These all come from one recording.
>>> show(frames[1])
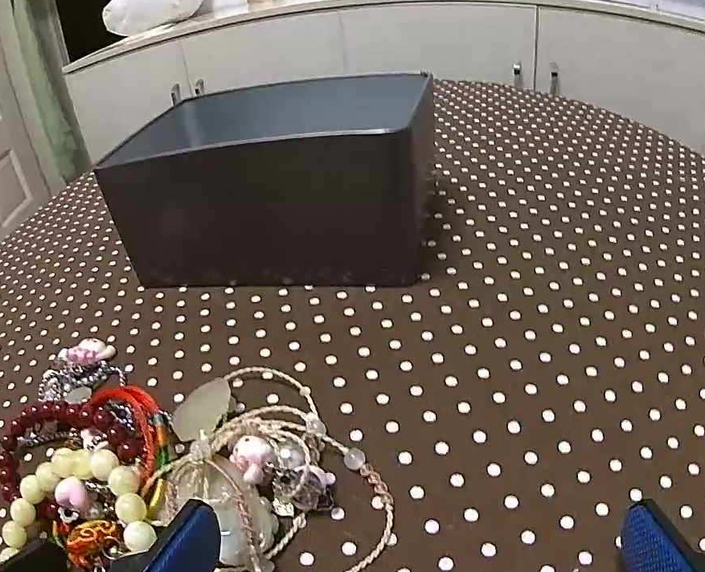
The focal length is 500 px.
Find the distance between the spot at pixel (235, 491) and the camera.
12.6 centimetres.

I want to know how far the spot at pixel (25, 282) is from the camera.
27.2 centimetres.

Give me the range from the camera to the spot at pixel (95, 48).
198.6 centimetres.

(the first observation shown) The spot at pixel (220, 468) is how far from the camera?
13.1 centimetres.

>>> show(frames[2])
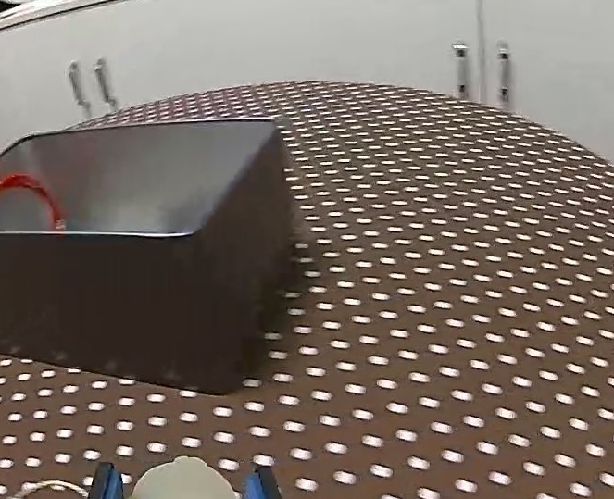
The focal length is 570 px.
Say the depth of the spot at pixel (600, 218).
27.2 centimetres.

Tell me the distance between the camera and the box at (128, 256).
17.0 centimetres.

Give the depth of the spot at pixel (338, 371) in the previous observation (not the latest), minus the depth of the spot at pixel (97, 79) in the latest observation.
-90.8 centimetres.

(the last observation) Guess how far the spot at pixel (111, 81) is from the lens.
107.3 centimetres.

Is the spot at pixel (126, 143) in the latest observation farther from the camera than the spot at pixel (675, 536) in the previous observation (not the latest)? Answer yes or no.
Yes.

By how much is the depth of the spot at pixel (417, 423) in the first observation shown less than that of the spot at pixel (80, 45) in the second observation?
89.2 centimetres.

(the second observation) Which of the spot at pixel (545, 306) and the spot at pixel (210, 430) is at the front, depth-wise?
The spot at pixel (210, 430).

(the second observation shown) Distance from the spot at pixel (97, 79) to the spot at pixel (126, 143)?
93.7 centimetres.

